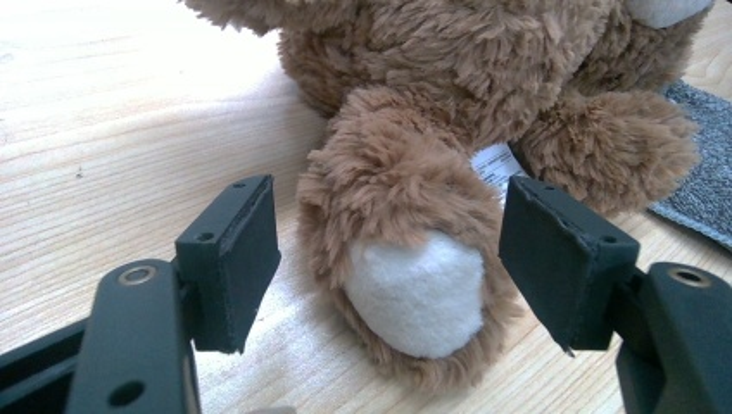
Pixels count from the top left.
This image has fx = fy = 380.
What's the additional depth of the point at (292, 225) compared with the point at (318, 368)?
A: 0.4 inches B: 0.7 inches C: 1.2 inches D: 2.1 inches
C
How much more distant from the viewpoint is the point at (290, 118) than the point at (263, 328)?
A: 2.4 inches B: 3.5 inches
A
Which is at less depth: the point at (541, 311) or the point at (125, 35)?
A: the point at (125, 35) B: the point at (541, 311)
B
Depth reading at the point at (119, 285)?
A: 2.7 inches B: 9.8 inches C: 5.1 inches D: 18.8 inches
A
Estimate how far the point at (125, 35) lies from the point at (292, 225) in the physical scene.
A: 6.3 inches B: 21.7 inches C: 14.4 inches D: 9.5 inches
A
